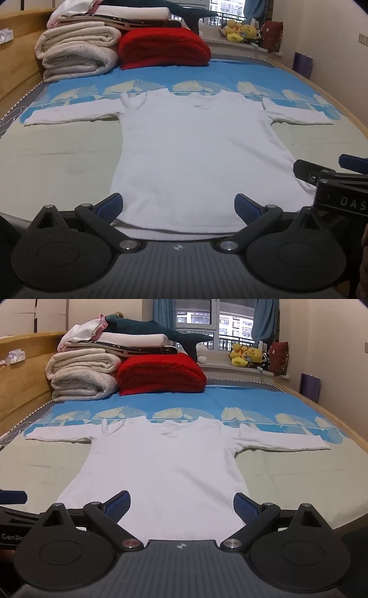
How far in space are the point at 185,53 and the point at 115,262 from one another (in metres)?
1.102

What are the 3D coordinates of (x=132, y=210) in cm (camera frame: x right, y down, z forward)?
(-8.3, 9.9, 28.3)

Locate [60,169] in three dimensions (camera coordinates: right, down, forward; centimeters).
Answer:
(-28.9, 3.5, 34.2)

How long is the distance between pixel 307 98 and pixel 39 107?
4.767 feet

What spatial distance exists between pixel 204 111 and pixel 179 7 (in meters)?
0.931

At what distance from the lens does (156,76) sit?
0.815 meters

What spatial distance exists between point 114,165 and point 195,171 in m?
0.178

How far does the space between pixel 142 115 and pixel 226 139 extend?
0.266 m

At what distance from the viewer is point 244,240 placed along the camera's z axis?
63 millimetres

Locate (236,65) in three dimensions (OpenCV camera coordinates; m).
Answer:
(0.417, -0.658, 1.099)

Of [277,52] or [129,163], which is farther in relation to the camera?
[277,52]

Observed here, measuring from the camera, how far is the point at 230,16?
1.740 metres

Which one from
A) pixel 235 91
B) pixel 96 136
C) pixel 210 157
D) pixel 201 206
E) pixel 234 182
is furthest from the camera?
pixel 235 91

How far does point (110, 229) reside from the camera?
69 millimetres

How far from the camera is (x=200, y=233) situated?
0.260 m

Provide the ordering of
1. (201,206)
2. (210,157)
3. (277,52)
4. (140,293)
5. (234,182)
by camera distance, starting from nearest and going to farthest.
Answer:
1. (140,293)
2. (201,206)
3. (234,182)
4. (210,157)
5. (277,52)

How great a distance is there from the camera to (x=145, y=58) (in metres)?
0.923

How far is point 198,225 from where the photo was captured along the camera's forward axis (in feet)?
0.878

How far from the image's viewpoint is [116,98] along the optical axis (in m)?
0.613

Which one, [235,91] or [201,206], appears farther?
[235,91]

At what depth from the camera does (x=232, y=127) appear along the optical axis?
1.585 feet

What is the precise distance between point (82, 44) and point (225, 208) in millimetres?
1119

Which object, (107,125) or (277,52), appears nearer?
(107,125)
